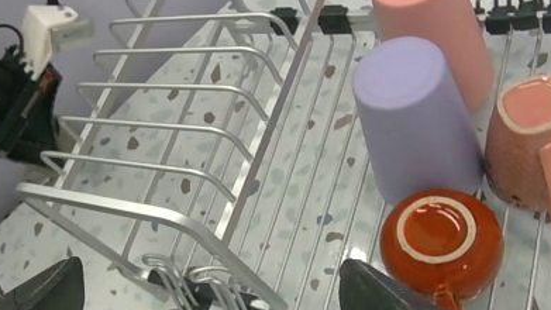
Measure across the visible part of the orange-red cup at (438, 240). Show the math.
True size ≈ 7.8 cm
Opposite edges: (392, 212), (494, 274)
Size in pixels = sqrt((494 - 392)^2 + (274 - 212)^2) = 119 px
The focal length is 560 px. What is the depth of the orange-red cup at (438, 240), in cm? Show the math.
Distance from the camera = focal length * true size / size in pixels = 560 * 7.8 / 119 = 36.7 cm
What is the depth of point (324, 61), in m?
0.62
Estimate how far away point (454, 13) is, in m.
0.40
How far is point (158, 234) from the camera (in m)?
0.61
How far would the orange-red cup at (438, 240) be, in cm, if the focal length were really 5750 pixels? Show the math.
Distance from the camera = focal length * true size / size in pixels = 5750 * 7.8 / 119 = 376.9 cm
